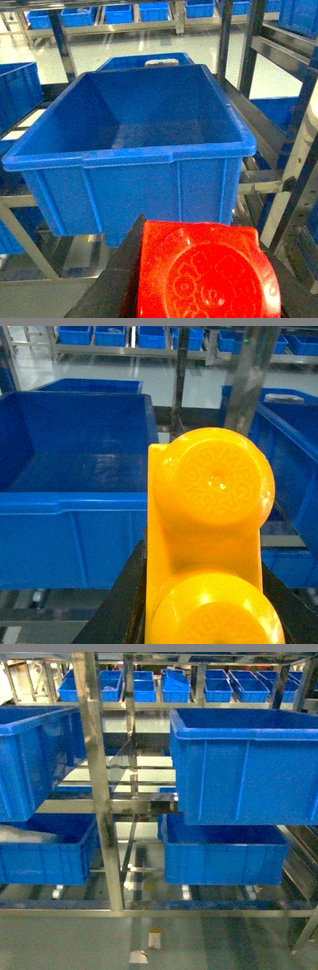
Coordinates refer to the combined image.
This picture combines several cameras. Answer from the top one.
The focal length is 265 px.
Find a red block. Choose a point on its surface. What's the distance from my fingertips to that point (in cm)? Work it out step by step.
Where the fingertips would meet: pixel (188, 223), depth ≈ 10.1 cm
Red block: pixel (202, 269), depth ≈ 6.4 cm
Forward = object depth - fingertip depth = 6.4 - 10.1 = -3.7 cm
Right of the fingertips ≈ 0.0 cm
Down from the fingertips ≈ 0.3 cm
Total distance = sqrt(forward^2 + right^2 + down^2) = sqrt((-3.7)^2 + 0.0^2 + 0.3^2) = 3.7 cm
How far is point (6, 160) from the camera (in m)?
0.362
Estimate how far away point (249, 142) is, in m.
0.359
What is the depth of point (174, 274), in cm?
6.4
